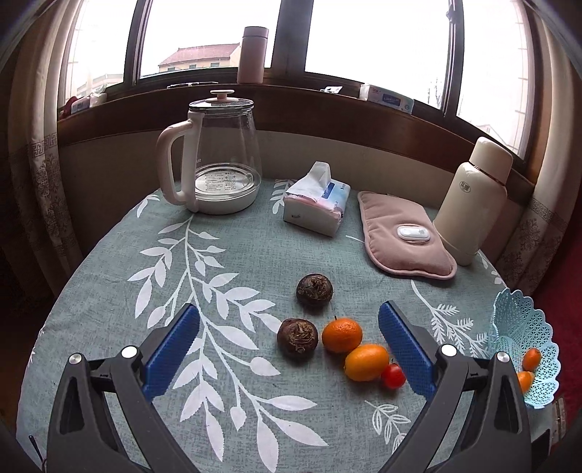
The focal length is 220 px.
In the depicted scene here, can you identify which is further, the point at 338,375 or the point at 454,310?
the point at 454,310

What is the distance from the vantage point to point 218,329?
209 mm

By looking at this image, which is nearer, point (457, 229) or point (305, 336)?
point (305, 336)

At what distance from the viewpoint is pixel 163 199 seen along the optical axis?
376 mm

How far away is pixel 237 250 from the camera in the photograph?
0.983ft

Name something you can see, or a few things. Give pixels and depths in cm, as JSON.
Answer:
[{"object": "leaf-patterned teal counter", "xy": [218, 254], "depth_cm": 29.0}, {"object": "oval orange citrus", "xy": [367, 363], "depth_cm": 17.0}, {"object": "round orange tangerine", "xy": [341, 334], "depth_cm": 19.1}, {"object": "small red tomato", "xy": [392, 375], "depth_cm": 16.7}]

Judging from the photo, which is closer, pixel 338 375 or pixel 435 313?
pixel 338 375

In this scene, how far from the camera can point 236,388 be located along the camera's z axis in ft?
0.542

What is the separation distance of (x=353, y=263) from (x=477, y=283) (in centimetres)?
26.8

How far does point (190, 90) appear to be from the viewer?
1.395 ft

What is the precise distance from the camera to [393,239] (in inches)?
12.99

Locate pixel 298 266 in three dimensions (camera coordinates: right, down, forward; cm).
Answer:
(1.2, 3.4, 29.2)

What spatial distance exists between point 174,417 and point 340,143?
0.583 metres

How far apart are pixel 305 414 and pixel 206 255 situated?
226 millimetres

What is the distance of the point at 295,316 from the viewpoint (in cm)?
23.9

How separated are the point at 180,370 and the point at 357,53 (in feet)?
2.644

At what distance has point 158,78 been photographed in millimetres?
490

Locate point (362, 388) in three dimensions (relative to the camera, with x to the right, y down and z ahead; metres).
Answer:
(0.072, 0.144, 0.174)
